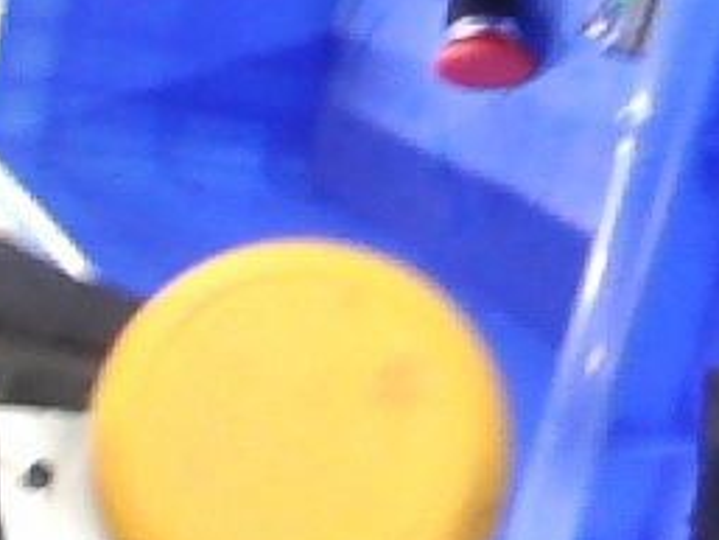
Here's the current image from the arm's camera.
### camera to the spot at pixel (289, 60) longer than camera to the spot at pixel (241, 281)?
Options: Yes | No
Yes

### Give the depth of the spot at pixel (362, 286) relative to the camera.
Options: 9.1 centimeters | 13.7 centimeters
13.7 centimeters

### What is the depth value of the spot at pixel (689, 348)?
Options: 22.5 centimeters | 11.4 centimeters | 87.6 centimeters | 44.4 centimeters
22.5 centimeters

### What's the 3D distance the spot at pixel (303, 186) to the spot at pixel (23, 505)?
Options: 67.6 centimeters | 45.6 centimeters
45.6 centimeters

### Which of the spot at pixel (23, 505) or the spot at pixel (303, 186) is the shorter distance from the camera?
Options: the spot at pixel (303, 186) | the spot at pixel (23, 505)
the spot at pixel (23, 505)

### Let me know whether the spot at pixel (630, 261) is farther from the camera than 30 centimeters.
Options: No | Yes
No

